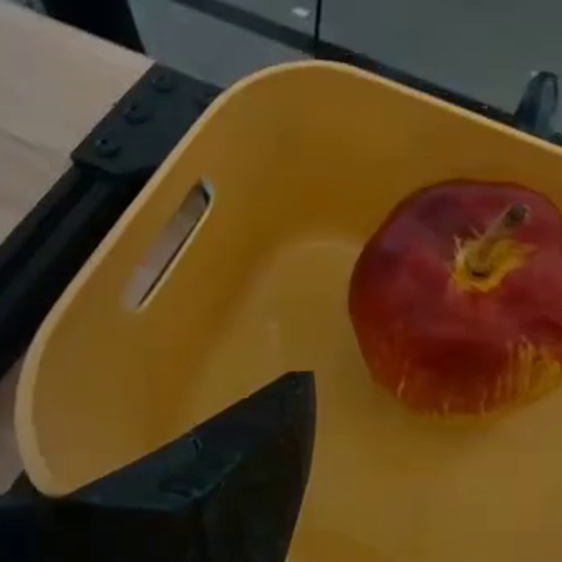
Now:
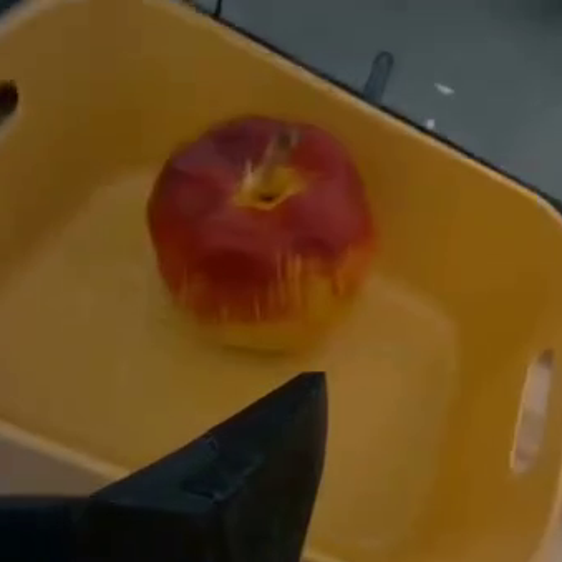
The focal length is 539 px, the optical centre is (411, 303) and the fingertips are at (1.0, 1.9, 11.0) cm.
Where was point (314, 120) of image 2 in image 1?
[511, 174]
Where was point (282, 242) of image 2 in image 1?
[511, 329]
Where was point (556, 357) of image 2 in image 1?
out of view
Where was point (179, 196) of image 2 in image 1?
[391, 283]
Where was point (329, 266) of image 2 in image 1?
[561, 348]
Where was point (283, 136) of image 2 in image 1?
[512, 214]
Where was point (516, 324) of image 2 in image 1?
out of view
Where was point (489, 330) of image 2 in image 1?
out of view
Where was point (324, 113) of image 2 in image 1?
[521, 163]
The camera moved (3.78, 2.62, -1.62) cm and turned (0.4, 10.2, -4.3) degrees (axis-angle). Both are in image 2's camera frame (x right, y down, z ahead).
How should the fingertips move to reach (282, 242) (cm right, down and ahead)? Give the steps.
Same point in image 1: (511, 329)
Lens distortion: small
With the camera's turn undone = (511, 329) rotated by (-0.4, -10.2, 4.3) degrees = (412, 336)
Shift in x = 412 - 282 = 130 px
Pixels from centre = 412 - 411 = 1 px
Depth = (focal length * move right - pixels from centre * move ahead) / shift = (539 * 3.78 - 1 * (-1.62)) / 130 = (2037.42 - (-1.62)) / 130 = 2039.04 / 130 = 15.7 cm
Right of the camera = (x - centre x) * depth / focal length = (282 - 411) * 15.7 / 539 = -3.8 cm
Down from the camera = (y - centre y) * depth / focal length = (242 - 303) * 15.7 / 539 = -1.8 cm
From the fingertips = (right, down, depth) - fingertips = (-3.8, -1.8, 15.7) - (1.0, 1.9, 11.0) = (-4.8, -3.7, 4.7) cm
Between the fingers? no
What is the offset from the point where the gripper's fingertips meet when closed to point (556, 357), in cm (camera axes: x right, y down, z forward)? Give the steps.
Same point in image 1: out of view, so can't triangulate
Depth ~ 19.0 cm
Right of the camera = (x - centre x) * depth / focal length = (556 - 411) * 19.0 / 539 = 5.1 cm
Down from the camera = (y - centre y) * depth / focal length = (357 - 303) * 19.0 / 539 = 1.9 cm
From the fingertips = (right, down, depth) - fingertips = (5.1, 1.9, 19.0) - (1.0, 1.9, 11.0) = (4.1, 0.0, 8.0) cm
Between the fingers? no
